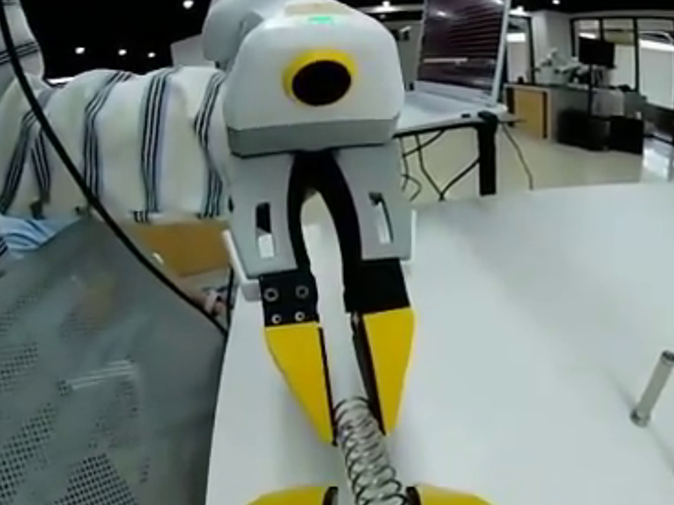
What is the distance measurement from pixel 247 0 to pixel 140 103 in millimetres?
129

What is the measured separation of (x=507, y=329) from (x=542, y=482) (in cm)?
14.5

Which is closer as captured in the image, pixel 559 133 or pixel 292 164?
pixel 292 164

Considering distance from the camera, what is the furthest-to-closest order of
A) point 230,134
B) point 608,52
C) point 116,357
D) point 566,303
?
point 608,52, point 566,303, point 116,357, point 230,134

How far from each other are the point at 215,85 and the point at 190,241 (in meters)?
2.012

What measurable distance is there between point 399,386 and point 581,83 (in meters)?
5.708

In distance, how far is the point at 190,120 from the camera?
23.1 centimetres

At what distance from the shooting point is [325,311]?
368mm

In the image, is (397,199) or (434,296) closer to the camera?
(397,199)

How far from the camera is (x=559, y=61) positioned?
4477mm

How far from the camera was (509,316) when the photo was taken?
31.3cm

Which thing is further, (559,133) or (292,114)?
(559,133)

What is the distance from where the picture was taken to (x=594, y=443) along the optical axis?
0.595 ft

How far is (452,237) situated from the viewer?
1.541ft

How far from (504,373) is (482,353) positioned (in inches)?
1.10

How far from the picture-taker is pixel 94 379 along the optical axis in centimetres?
22.9

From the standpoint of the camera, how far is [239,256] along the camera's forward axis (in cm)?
15.6

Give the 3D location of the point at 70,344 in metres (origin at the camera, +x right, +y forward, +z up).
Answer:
(-0.194, 0.228, -0.057)

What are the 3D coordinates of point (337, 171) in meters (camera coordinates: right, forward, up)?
(0.000, 0.177, 0.037)

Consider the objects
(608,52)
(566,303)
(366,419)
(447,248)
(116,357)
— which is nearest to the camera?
(366,419)

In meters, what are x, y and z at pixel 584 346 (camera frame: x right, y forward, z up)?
(0.200, 0.261, -0.069)

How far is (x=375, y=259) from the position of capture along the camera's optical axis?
0.515ft

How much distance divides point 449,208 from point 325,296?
269 mm
